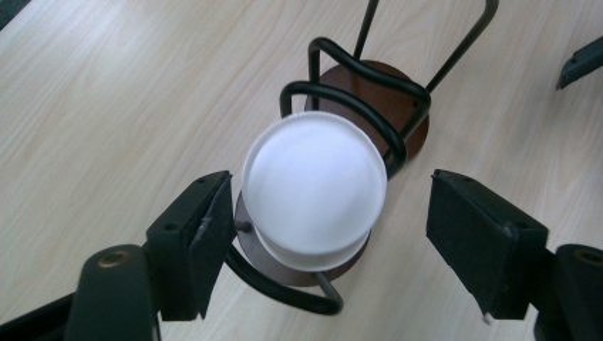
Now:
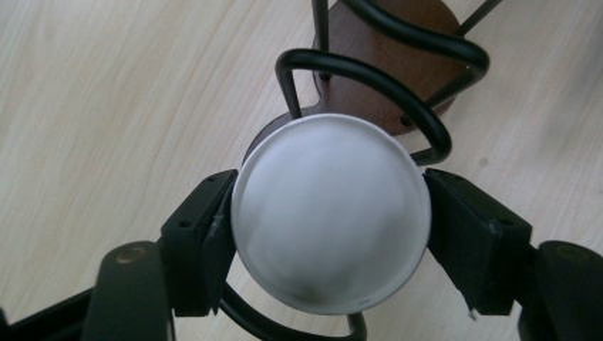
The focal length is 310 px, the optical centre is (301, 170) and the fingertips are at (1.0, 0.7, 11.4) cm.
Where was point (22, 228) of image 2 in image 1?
[20, 246]
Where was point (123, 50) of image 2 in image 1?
[147, 97]
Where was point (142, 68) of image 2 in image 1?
[162, 112]
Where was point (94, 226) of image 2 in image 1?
[92, 246]
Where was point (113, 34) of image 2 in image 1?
[141, 85]
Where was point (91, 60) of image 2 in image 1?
[119, 103]
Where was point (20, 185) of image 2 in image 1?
[30, 205]
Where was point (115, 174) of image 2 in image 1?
[122, 198]
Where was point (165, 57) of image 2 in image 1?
[182, 105]
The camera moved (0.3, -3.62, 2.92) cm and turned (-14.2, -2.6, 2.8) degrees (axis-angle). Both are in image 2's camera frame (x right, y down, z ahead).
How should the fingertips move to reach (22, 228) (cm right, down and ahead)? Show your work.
Match in image 1: (20, 246)
Lens distortion: small
Corrected for the turn = (20, 246) rotated by (14.2, 2.6, -2.8) degrees = (55, 179)
Shift in y = 179 - 228 = -49 px
Pixels from centre = 179 - 170 = 9 px
Depth = (focal length · move down - pixels from centre · move ahead) / shift = (310 · (-3.62) - 9 · 2.92) / (-49) = (-1122.2 - 26.28) / (-49) = -1148.48 / (-49) = 23.4 cm
Right of the camera ≈ -21.4 cm
Down from the camera ≈ 4.4 cm
Offset = (right, down, depth) - fingertips = (-21.4, 4.4, 23.4) - (1.0, 0.7, 11.4) = (-22.4, 3.7, 12.0) cm
Is that point where the fingertips would close? no
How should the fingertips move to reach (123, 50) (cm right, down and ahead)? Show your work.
Match in image 1: (147, 97)
Lens distortion: small
Corrected for the turn = (147, 97) rotated by (14.2, 2.6, -2.8) degrees = (146, 20)
Shift in y = 20 - 50 = -30 px
Pixels from centre = 20 - 170 = -150 px
Depth = (focal length · move down - pixels from centre · move ahead) / shift = (310 · (-3.62) - (-150) · 2.92) / (-30) = (-1122.2 - (-438)) / (-30) = -684.2 / (-30) = 22.8 cm
Right of the camera ≈ -13.3 cm
Down from the camera ≈ -8.9 cm
Offset = (right, down, depth) - fingertips = (-13.3, -8.9, 22.8) - (1.0, 0.7, 11.4) = (-14.3, -9.6, 11.4) cm
Is that point where the fingertips would close? no
